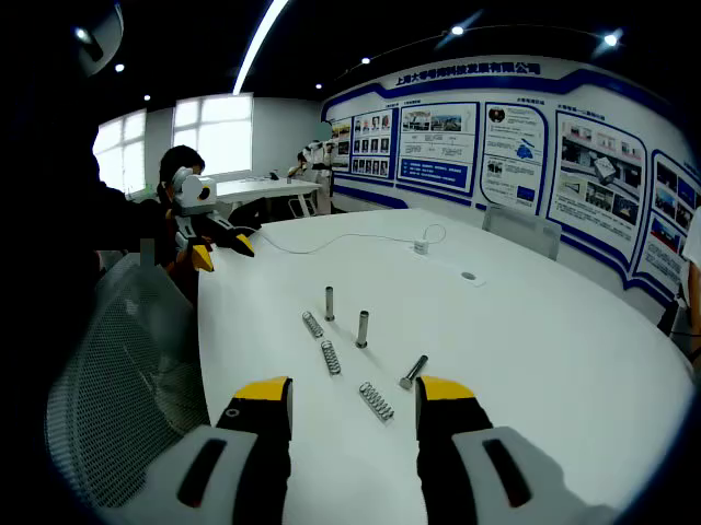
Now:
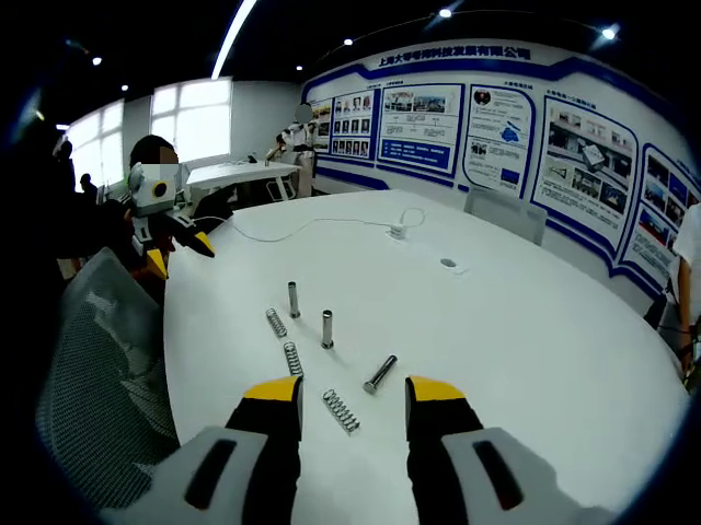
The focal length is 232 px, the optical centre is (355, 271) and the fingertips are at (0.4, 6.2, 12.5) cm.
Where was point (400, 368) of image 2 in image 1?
[428, 367]
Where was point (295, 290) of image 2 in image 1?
[331, 295]
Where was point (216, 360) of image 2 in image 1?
[253, 357]
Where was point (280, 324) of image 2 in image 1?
[317, 325]
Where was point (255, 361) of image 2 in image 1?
[291, 359]
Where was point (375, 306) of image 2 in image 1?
[403, 312]
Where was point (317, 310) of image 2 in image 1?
[351, 313]
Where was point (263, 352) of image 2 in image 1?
[299, 351]
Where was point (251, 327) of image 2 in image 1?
[287, 328]
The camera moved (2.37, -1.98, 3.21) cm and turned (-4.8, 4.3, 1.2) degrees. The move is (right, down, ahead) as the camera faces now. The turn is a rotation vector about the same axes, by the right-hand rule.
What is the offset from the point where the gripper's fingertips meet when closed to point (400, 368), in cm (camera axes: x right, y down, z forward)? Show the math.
In image 1: (428, 367)
Lens distortion: small
With the camera's turn undone = (428, 367) rotated by (4.8, -4.3, -1.2) degrees = (409, 342)
Disparity in y = 342 − 368 = -26 px
Pixels from centre = 342 − 271 = 71 px
Depth = (focal length × move down − pixels from centre × move ahead) / disparity = (232 × (-1.98) − 71 × 3.21) / (-26) = (-459.36 − 227.91) / (-26) = -687.27 / (-26) = 26.4 cm
Right of the camera ≈ 5.6 cm
Down from the camera ≈ 12.0 cm
Offset = (right, down, depth) − fingertips = (5.6, 12.0, 26.4) − (0.4, 6.2, 12.5) = (5.2, 5.8, 13.9) cm
Between the fingers? no
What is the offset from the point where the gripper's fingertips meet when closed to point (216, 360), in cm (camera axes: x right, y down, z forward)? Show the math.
In image 1: (253, 357)
Lens distortion: too large to triangulate
Depth by eye ≈ 24.8 cm
Right of the camera ≈ -18.2 cm
Down from the camera ≈ 11.7 cm
Offset = (right, down, depth) − fingertips = (-18.2, 11.7, 24.8) − (0.4, 6.2, 12.5) = (-18.6, 5.5, 12.3) cm
Between the fingers? no
